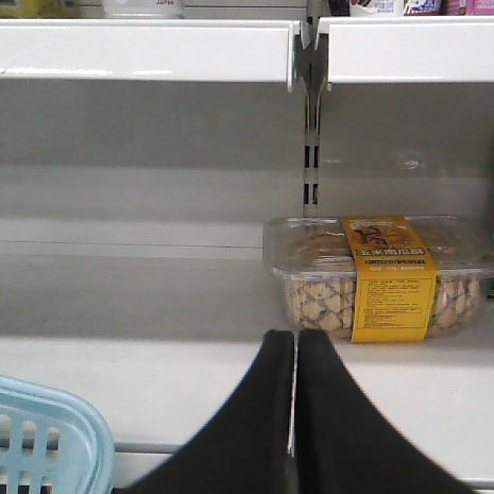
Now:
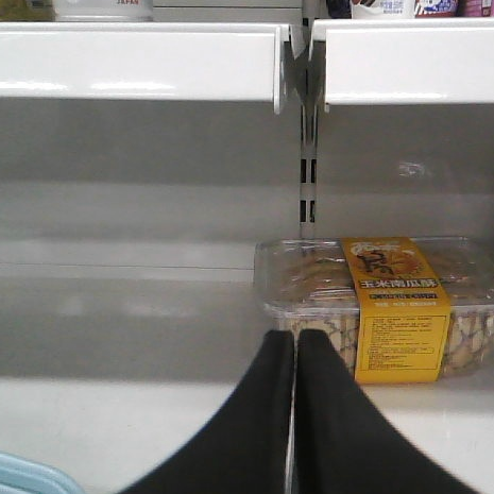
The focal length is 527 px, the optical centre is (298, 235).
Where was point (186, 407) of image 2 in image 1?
[203, 360]
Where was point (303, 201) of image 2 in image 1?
[306, 184]
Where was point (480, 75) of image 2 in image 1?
[448, 61]
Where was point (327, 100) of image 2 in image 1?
[330, 80]
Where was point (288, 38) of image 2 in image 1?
[299, 32]
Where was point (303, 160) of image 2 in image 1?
[306, 147]
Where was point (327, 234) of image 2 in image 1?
[328, 213]
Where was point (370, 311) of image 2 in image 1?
[365, 275]
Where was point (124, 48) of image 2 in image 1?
[168, 40]
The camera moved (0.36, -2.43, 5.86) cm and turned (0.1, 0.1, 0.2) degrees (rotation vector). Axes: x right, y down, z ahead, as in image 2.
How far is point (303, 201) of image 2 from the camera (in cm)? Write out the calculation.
Match in image 1: (306, 184)
Lens distortion: small
Corrected for the turn = (306, 184) rotated by (-0.1, -0.1, -0.2) degrees = (305, 185)
Shift in y = 185 − 201 = -16 px
Pixels from centre = 185 − 235 = -50 px
Depth = (focal length × move down − pixels from centre × move ahead) ÷ shift = (527 × (-2.43) − (-50) × 5.86) ÷ (-16) = (-1280.61 − (-293)) ÷ (-16) = -987.61 ÷ (-16) = 61.7 cm
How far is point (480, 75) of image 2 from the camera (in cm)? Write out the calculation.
Match in image 1: (448, 61)
Lens distortion: small
Corrected for the turn = (448, 61) rotated by (-0.1, -0.1, -0.2) degrees = (446, 62)
Shift in x = 446 − 480 = -34 px
Pixels from centre = 446 − 298 = 148 px
Depth = (focal length × move right − pixels from centre × move ahead) ÷ shift = (527 × 0.36 − 148 × 5.86) ÷ (-34) = (189.72 − 867.28) ÷ (-34) = -677.56 ÷ (-34) = 19.9 cm
